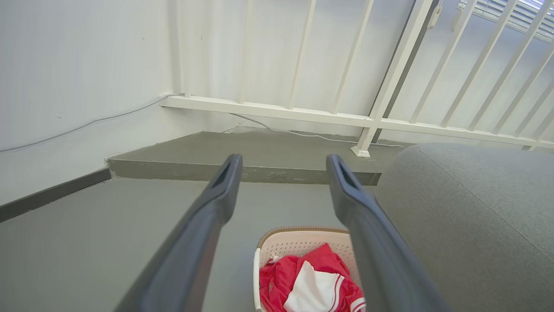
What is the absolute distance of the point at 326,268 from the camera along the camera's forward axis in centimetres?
48.2

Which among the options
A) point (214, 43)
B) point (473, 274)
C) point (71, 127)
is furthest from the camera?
point (214, 43)

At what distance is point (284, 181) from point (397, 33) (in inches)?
34.49

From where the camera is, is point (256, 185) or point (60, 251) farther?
point (256, 185)

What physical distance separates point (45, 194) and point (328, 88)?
45.48 inches

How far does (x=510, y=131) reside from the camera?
3.541 feet

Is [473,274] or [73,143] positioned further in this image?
[73,143]

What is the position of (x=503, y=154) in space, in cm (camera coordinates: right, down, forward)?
(63.7, 1.5, 55.7)

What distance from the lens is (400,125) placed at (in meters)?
0.95

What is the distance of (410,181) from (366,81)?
677mm

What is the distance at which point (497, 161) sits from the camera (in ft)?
1.71

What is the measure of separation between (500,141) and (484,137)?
0.13 metres

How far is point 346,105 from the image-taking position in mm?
1134

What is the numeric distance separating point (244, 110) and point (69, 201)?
622 mm

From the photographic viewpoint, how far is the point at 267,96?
1.05 meters

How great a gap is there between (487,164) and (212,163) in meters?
0.81

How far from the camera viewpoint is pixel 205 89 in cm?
87.0

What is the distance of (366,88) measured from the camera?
3.608 feet

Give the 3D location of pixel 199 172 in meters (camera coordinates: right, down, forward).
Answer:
(-0.280, 0.086, 0.764)

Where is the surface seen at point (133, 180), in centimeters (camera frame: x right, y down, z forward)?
(-50.1, 11.1, 72.6)

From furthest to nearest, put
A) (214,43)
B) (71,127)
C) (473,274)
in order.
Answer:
(214,43) → (71,127) → (473,274)

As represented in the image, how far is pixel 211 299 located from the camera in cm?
46.4

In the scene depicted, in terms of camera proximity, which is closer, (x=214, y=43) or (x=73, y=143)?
(x=73, y=143)
